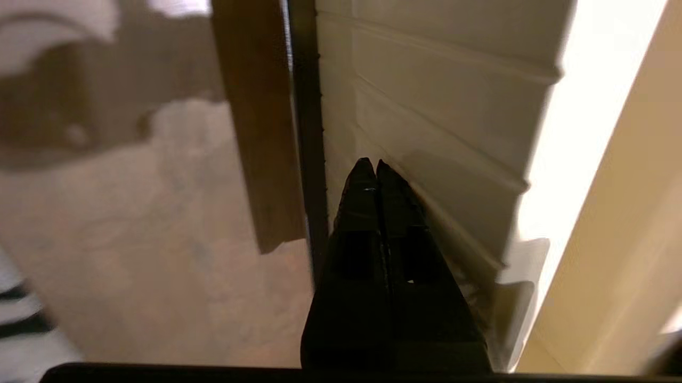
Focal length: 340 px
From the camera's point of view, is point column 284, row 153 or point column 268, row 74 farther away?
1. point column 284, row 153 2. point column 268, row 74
1
